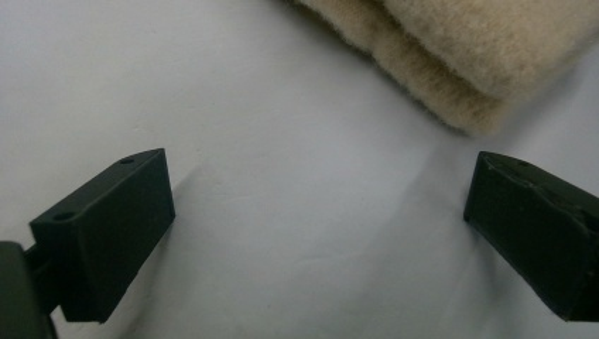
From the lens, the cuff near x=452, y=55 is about 8.8 centimeters away.
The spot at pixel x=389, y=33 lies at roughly 10.9 centimeters from the camera.
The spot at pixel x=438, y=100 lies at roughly 10.7 centimeters from the camera.
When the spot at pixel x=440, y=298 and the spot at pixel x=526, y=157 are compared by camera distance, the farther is the spot at pixel x=526, y=157.
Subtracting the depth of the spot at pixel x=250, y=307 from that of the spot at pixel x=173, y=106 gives 2.7 centimeters.
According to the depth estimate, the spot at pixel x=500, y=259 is 9.5 centimeters from the camera.
